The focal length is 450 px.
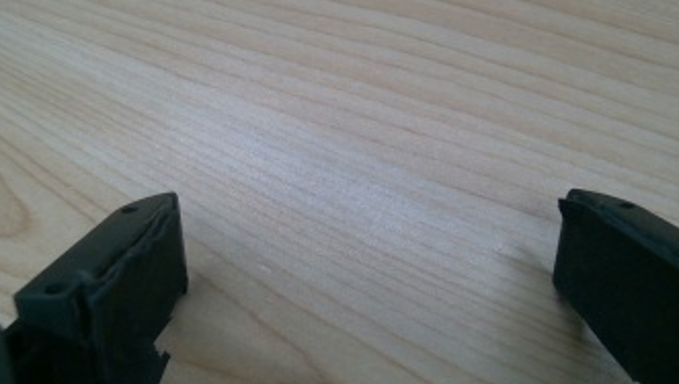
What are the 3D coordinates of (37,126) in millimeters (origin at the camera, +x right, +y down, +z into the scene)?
(-84, -18, 122)

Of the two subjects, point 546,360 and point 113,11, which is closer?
point 546,360

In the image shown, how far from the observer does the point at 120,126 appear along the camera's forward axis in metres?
0.123

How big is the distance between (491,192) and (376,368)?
53 millimetres

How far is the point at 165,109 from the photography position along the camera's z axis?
0.126m

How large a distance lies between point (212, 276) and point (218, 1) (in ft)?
0.306

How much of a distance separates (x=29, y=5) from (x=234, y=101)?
0.270ft

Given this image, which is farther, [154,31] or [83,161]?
[154,31]

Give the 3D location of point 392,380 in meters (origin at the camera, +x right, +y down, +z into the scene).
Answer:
(0.011, 0.040, 0.096)

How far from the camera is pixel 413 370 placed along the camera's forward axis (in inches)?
3.82

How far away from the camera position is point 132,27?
0.458ft

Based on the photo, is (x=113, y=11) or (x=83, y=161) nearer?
(x=83, y=161)

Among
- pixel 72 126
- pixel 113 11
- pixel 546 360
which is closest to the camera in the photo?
pixel 546 360

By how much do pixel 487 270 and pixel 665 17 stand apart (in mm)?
112

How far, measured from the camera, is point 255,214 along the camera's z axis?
112mm

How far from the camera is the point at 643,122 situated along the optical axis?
0.127 metres

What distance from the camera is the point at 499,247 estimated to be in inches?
4.32

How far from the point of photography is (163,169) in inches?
4.61

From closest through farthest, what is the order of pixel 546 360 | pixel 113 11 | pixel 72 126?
pixel 546 360 → pixel 72 126 → pixel 113 11

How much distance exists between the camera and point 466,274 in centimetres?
10.7

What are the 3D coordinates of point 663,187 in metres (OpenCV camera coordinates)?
(0.085, -0.001, 0.118)

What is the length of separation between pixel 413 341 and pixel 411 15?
0.101 metres

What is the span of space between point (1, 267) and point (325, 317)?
78 mm
